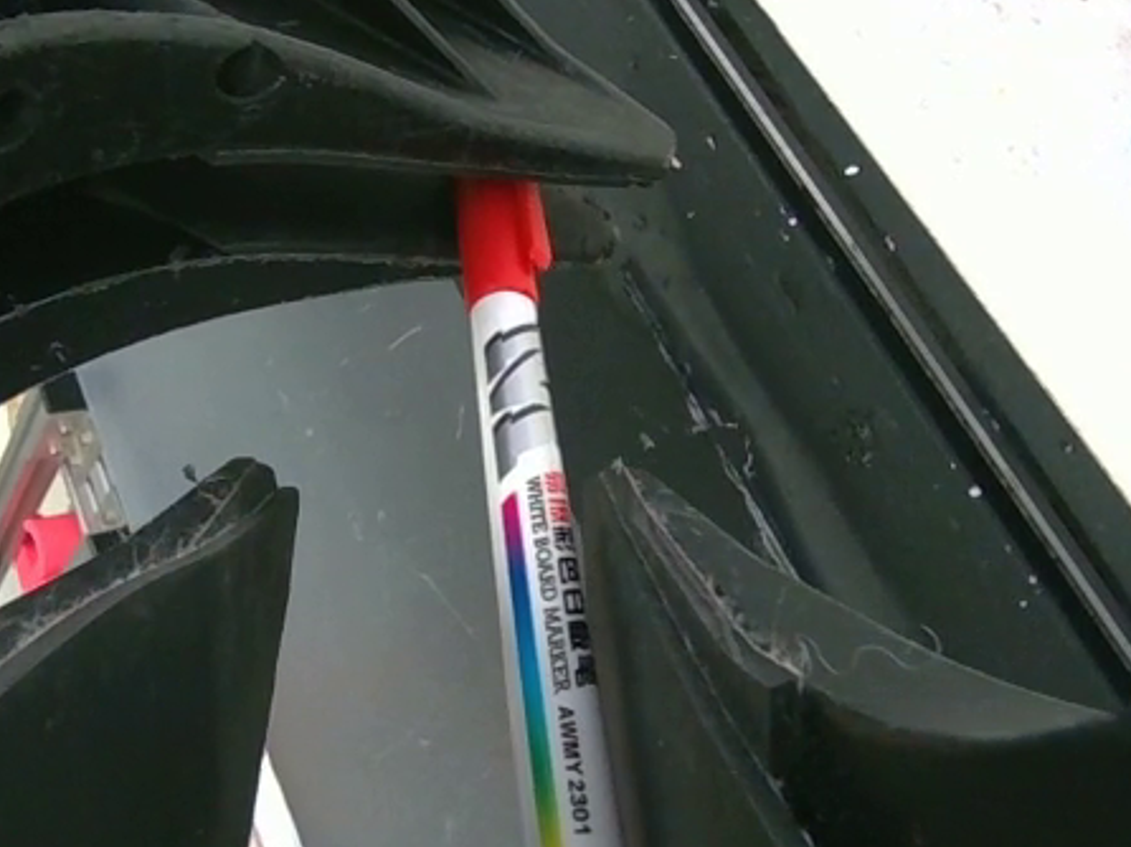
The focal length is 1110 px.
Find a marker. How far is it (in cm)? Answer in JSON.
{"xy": [564, 762], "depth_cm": 11.8}
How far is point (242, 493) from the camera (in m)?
0.122
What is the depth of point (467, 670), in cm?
44.9
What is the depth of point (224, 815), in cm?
10.5
